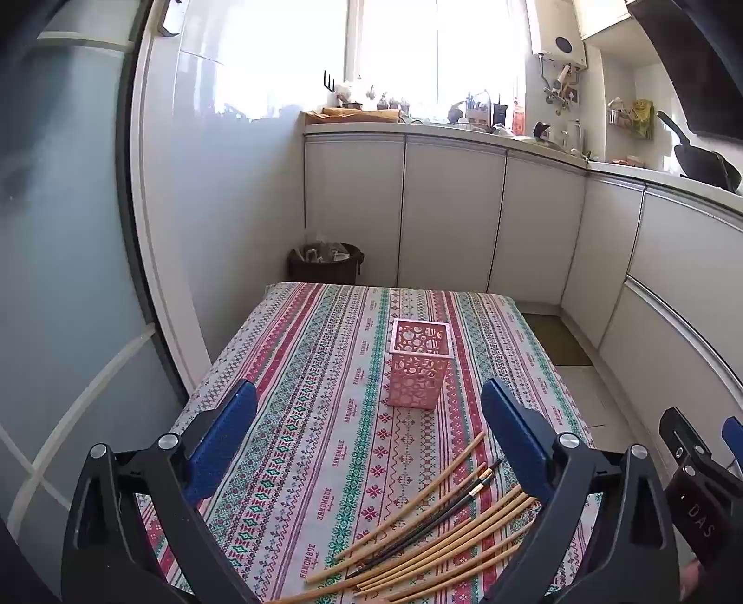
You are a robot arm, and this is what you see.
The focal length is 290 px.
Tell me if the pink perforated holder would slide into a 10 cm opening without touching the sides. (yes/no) Yes.
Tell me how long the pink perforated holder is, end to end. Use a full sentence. At its longest, the pink perforated holder measures roughly 12.0 cm.
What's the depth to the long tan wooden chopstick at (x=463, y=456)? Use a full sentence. Looking through the camera, the long tan wooden chopstick at (x=463, y=456) is about 29.7 cm away.
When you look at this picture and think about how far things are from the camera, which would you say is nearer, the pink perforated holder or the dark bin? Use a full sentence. Between the pink perforated holder and the dark bin, the one more in the foreground is the pink perforated holder.
